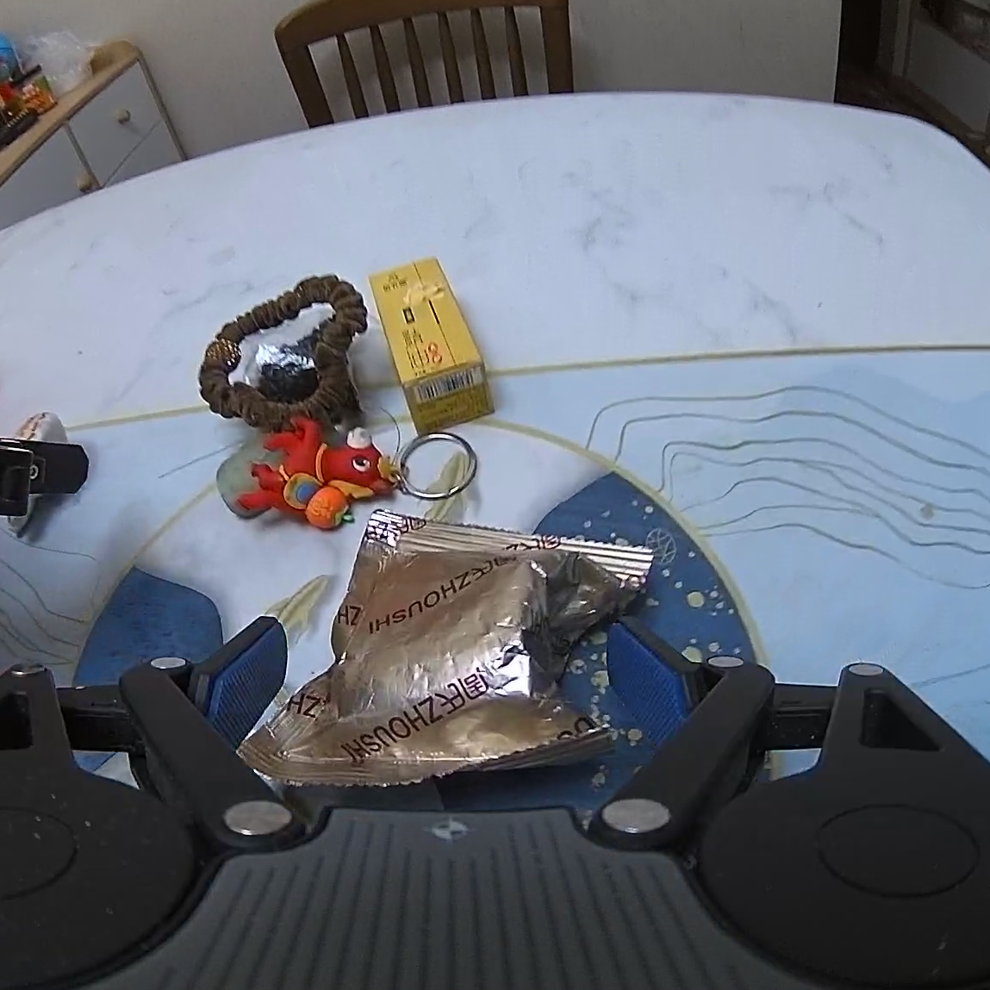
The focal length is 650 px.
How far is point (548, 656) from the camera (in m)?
0.15
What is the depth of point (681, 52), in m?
0.90
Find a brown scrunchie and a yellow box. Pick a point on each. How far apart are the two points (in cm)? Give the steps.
Brown scrunchie: at (332, 402), depth ≈ 23.7 cm
Yellow box: at (437, 359), depth ≈ 22.9 cm
Offset across the image ≈ 4.2 cm
Depth offset = 23.7 - 22.9 = 0.8 cm
Distance = √(offset across the image² + depth offset²) = √(4.2² + 0.8²) = 4.3 cm
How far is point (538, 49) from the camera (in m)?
0.85
